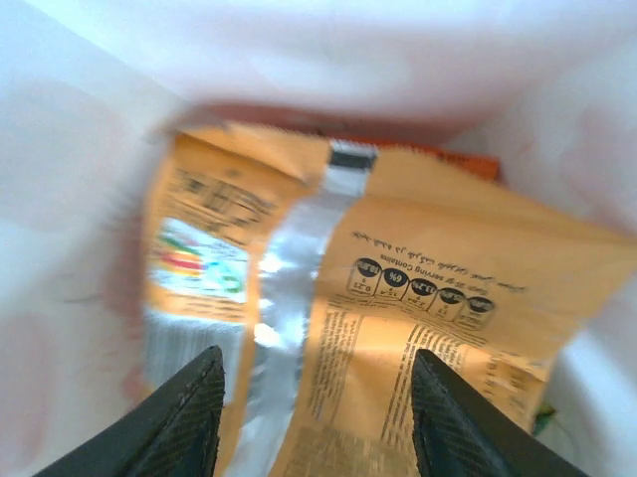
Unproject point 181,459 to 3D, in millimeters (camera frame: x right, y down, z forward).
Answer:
(-25, 41, 71)

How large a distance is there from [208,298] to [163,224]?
30mm

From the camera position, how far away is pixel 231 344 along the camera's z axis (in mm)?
136

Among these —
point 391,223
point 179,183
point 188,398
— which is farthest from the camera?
point 179,183

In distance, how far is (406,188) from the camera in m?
0.123

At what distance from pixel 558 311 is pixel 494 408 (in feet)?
0.208

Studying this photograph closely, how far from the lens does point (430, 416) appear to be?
0.079m

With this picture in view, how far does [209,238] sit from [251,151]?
0.034m

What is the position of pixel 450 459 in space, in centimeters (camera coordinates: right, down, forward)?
(2.4, 4.1, 7.1)

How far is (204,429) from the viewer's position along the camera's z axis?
0.264 feet

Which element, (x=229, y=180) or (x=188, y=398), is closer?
(x=188, y=398)

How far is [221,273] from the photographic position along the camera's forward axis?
128mm

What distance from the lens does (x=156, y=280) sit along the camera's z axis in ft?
0.442

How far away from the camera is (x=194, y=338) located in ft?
0.452

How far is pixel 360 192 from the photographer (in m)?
0.126

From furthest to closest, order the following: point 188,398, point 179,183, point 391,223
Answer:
point 179,183 > point 391,223 > point 188,398

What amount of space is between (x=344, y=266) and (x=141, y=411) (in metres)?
0.067

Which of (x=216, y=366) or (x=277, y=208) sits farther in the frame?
(x=277, y=208)

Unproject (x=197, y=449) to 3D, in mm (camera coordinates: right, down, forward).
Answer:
(-24, 43, 78)

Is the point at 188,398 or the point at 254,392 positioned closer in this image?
the point at 188,398

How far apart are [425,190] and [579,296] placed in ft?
0.173

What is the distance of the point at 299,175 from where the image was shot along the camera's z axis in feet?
0.436
